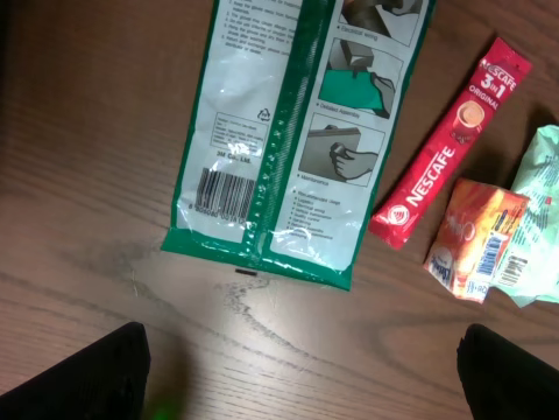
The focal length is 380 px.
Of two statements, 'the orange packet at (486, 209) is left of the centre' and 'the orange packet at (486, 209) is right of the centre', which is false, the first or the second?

the first

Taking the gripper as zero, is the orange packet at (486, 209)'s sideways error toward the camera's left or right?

right

